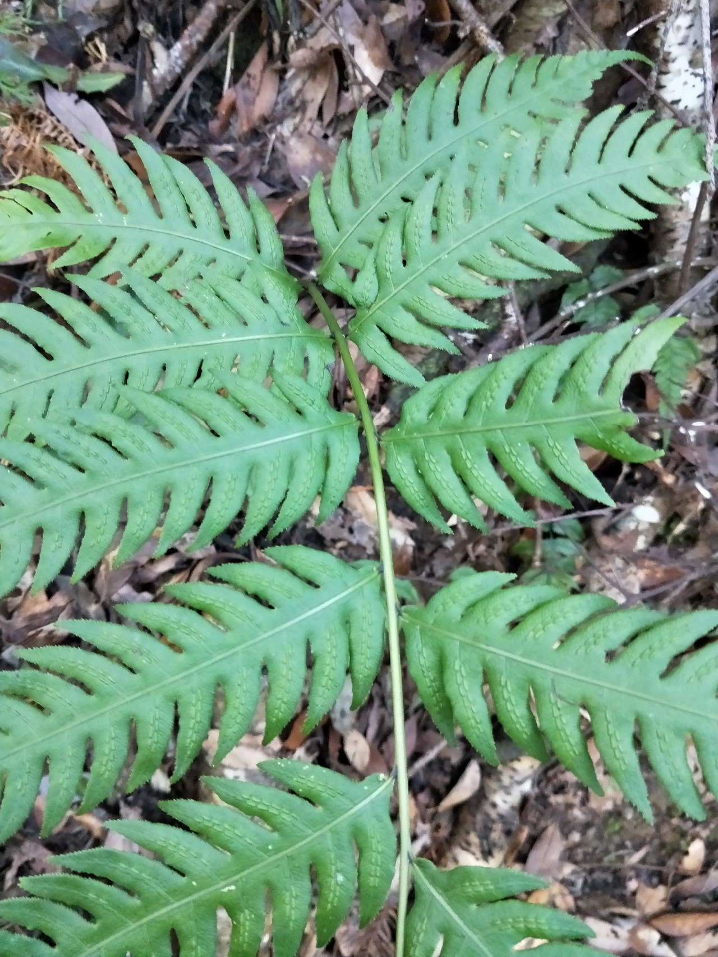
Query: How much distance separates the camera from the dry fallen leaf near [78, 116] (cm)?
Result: Looks like 53.4 centimeters.
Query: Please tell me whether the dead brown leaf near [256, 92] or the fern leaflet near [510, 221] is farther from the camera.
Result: The dead brown leaf is more distant.
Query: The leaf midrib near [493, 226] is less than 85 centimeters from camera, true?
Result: Yes.
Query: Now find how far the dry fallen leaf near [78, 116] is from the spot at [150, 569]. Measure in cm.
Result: Roughly 28.5 centimeters.
